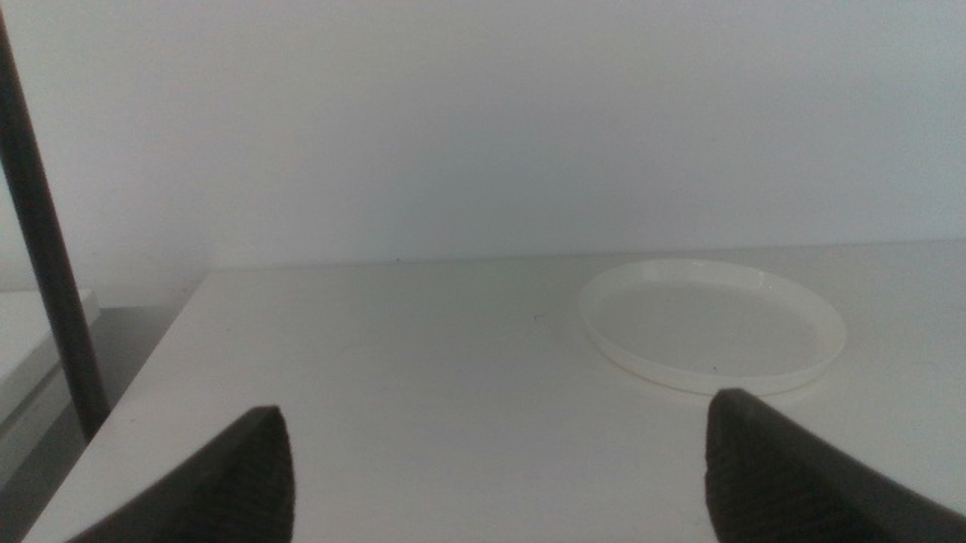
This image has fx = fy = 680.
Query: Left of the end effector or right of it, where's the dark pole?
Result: Left.
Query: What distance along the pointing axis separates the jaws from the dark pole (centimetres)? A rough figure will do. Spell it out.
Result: Twenty-eight centimetres.
